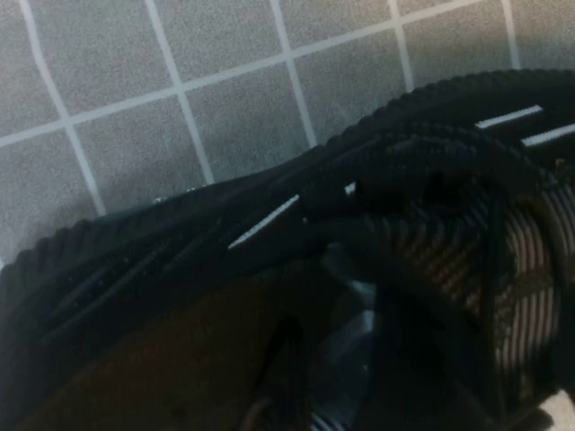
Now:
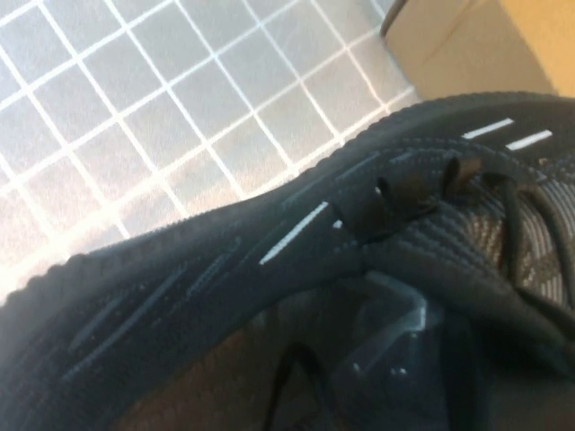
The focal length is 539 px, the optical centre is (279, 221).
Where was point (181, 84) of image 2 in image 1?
out of view
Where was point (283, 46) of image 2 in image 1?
out of view
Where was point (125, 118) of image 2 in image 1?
out of view
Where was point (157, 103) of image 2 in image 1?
out of view
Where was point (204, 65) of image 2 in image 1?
out of view
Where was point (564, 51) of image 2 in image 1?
out of view
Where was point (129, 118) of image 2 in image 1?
out of view
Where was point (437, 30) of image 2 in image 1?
out of view
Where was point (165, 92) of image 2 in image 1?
out of view
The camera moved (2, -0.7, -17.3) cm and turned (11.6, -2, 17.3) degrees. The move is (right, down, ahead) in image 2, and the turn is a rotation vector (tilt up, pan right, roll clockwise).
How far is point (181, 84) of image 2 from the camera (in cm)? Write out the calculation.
Same point in image 1: out of view, so can't triangulate
Depth ≈ 37.3 cm
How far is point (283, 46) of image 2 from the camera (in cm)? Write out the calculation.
Same point in image 1: out of view, so can't triangulate
Depth ≈ 37.9 cm
